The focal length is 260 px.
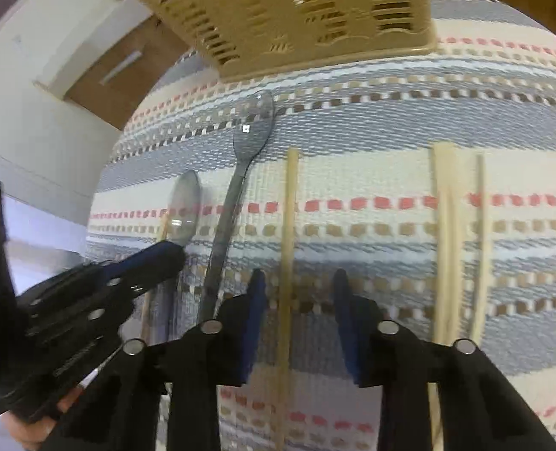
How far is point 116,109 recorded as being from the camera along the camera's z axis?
1.575 feet

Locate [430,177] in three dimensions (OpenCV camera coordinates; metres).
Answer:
(0.079, -0.025, 0.119)

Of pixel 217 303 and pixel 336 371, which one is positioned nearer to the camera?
pixel 336 371

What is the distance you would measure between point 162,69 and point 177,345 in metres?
0.459

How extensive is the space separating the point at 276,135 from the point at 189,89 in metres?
0.137

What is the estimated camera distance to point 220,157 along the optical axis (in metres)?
0.187

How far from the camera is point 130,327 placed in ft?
0.663

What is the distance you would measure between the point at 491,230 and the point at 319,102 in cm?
13.1

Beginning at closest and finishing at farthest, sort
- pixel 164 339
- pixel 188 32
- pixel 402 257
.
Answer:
1. pixel 402 257
2. pixel 188 32
3. pixel 164 339

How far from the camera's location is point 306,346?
13.1 cm

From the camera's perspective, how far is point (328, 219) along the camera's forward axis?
0.140 meters

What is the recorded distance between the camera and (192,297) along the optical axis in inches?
6.81

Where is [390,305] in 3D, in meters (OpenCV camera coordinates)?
(0.054, 0.040, 0.117)

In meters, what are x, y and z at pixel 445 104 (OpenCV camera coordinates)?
(0.098, -0.072, 0.120)

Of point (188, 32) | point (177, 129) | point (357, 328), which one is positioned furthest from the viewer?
point (177, 129)

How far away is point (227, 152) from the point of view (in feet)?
0.609

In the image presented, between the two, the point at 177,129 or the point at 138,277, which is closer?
the point at 138,277

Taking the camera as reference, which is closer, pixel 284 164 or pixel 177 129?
pixel 284 164

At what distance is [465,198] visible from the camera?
108 mm

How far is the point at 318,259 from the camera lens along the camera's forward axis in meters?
0.138

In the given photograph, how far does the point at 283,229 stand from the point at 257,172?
0.045 metres

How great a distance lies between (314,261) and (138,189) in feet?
0.624

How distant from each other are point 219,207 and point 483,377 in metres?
0.172
